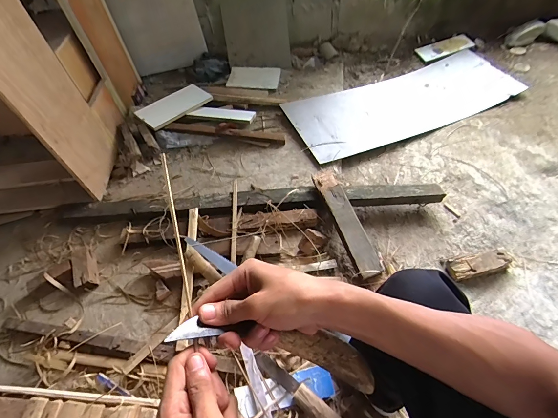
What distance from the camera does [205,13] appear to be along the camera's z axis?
1.39 metres

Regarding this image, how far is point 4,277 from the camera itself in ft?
3.07

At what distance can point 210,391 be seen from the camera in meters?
0.25

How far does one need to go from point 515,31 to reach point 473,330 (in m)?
1.82

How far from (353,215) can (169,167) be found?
2.274 ft

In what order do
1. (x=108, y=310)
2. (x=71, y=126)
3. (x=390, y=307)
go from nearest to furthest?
(x=390, y=307)
(x=108, y=310)
(x=71, y=126)

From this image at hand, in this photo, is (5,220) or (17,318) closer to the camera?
(17,318)

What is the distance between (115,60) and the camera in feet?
4.04

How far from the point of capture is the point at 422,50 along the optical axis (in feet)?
4.90

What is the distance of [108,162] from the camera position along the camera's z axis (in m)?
1.14

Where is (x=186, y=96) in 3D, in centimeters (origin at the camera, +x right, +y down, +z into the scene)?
(-38.5, -46.8, 128.8)

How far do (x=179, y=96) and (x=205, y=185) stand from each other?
45.8cm

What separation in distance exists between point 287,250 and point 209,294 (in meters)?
0.64

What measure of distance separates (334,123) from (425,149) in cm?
36.2

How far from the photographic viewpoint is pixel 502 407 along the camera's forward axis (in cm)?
28.0

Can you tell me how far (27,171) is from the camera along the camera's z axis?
111.3 centimetres

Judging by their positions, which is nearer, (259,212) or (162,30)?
(259,212)

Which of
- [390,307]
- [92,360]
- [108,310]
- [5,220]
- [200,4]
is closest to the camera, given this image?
[390,307]

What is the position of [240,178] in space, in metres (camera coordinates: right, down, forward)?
(-0.136, -0.107, 1.102)

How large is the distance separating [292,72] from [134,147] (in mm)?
812

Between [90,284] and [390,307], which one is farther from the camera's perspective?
[90,284]

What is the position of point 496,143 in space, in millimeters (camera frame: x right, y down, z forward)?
(832, -250, 1187)

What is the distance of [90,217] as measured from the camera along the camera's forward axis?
1.01 meters
